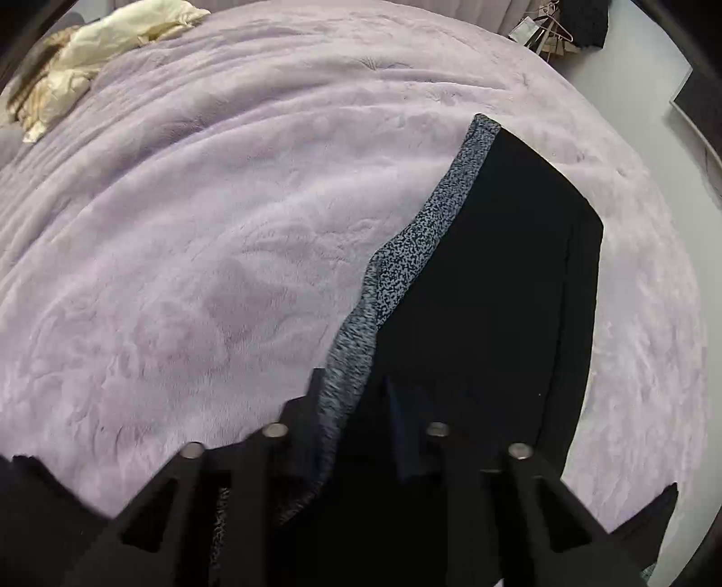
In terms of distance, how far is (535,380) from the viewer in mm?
122

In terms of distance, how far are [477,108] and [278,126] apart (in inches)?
6.48

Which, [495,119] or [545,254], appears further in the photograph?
[495,119]

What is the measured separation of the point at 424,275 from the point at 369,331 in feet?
0.126

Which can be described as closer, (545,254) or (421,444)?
(421,444)

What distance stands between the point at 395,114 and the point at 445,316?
138mm

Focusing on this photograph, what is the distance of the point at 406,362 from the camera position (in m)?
0.114

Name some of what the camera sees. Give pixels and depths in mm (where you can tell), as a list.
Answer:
- pant legs (488, 280): 131 mm
- speckled strip (406, 257)

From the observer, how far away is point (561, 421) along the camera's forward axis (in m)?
0.116

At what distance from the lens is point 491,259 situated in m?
0.134

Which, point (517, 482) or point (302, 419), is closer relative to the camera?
point (517, 482)

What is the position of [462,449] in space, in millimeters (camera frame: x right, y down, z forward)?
(29, 37, 62)

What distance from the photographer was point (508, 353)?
12.4cm

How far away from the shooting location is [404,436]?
2.76 inches

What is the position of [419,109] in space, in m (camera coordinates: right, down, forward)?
(0.048, -0.143, 0.159)

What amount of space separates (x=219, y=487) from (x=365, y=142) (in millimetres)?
180

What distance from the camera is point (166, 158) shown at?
5.07 inches

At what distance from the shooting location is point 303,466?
0.195 ft
